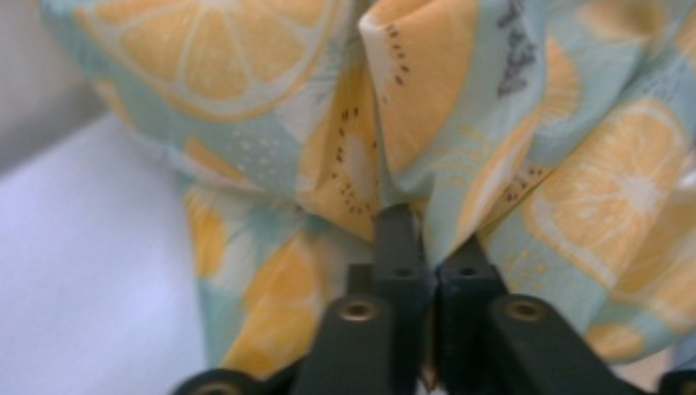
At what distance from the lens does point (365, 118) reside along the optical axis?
0.321ft

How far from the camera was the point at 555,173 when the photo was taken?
101 mm

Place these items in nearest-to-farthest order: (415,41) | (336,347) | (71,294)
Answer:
(336,347)
(415,41)
(71,294)

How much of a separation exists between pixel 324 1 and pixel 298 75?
0.02 m

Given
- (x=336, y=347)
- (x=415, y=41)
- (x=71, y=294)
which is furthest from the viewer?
(x=71, y=294)

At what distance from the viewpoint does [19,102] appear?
0.12 meters

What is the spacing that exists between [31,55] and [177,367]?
0.276 ft

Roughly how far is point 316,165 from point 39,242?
0.07 metres

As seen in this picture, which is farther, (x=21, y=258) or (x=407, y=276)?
(x=21, y=258)

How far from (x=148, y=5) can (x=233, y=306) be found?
0.205 ft

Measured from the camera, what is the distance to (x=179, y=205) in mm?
128

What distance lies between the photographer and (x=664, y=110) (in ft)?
0.35

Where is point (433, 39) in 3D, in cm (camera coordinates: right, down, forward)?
(1.7, -3.1, 8.6)

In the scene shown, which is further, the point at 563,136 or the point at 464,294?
the point at 563,136

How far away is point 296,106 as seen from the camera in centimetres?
9.2

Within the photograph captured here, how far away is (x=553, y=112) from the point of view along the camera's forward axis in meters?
0.10

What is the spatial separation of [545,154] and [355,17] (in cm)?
5.3

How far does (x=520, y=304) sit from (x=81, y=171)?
0.12 metres

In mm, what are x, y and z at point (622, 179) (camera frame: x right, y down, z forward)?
(63, -4, 97)

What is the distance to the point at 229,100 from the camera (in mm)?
93

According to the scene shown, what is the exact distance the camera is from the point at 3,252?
0.11 meters

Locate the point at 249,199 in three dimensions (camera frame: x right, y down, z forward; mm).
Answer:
(-21, 1, 99)

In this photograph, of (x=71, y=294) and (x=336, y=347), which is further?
(x=71, y=294)
